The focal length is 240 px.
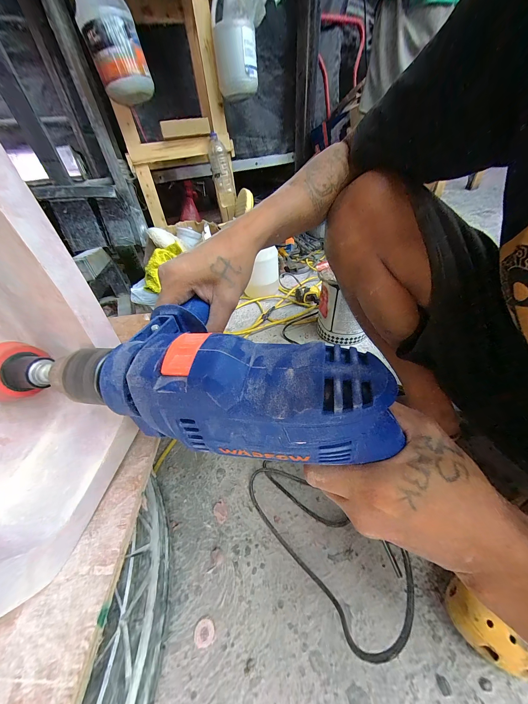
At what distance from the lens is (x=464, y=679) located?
0.290 metres

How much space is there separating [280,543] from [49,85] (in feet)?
4.500

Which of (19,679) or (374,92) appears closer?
(19,679)

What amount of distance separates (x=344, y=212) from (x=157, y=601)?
0.530 metres

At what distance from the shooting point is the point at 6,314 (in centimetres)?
19.6

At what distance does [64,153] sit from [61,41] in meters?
0.272

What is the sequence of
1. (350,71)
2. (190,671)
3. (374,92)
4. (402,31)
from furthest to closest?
(350,71) > (374,92) > (402,31) > (190,671)

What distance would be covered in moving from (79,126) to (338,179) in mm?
1049

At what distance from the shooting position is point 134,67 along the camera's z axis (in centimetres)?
67.1

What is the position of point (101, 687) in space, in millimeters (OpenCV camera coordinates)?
(-135, 278, 198)

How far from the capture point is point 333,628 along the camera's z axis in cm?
33.0

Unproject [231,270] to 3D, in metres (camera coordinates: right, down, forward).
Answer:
(-0.030, -0.075, 0.222)

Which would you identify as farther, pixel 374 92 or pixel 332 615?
pixel 374 92

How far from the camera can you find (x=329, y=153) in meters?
0.298

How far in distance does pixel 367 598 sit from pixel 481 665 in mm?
132

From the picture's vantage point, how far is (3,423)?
203 millimetres

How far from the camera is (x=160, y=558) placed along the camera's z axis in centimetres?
32.1

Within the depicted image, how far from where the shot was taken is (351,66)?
1.471 meters

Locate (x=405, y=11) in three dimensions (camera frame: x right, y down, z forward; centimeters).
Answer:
(43.3, -104.6, 73.4)

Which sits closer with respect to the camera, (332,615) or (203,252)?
(203,252)

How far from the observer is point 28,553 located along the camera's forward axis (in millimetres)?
162

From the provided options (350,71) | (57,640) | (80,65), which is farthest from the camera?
(350,71)

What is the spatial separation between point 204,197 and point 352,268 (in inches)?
61.52
